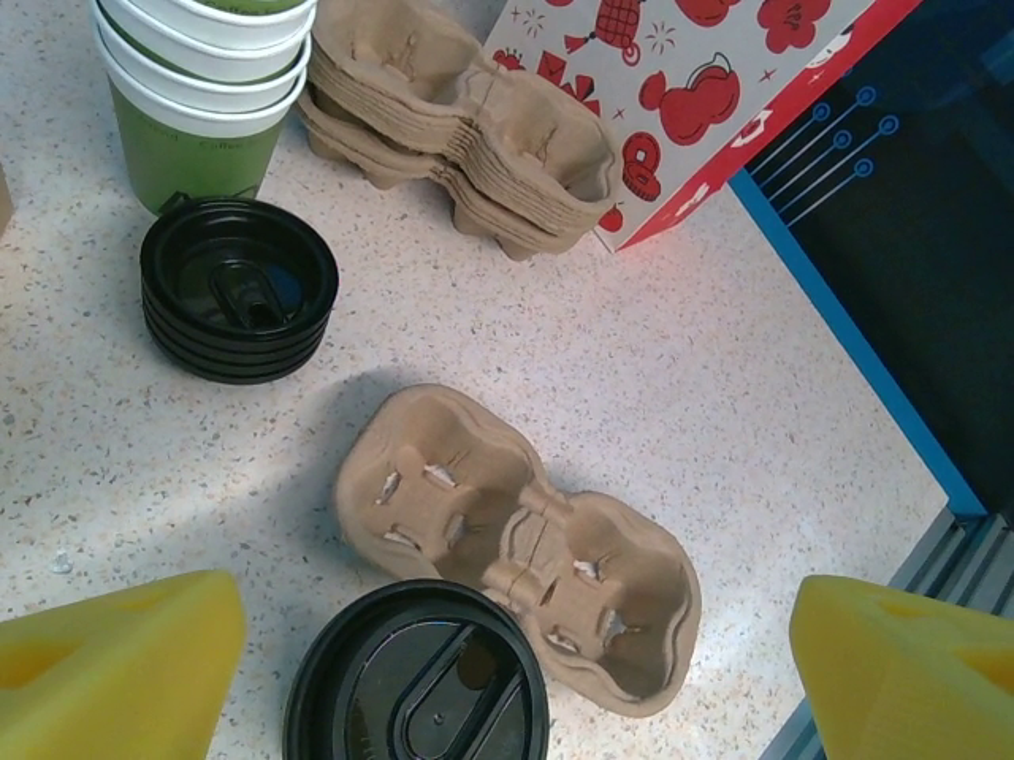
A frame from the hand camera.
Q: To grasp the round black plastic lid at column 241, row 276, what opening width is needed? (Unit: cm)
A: 8.8 centimeters
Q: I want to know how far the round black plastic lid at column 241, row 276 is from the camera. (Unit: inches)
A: 12.3 inches
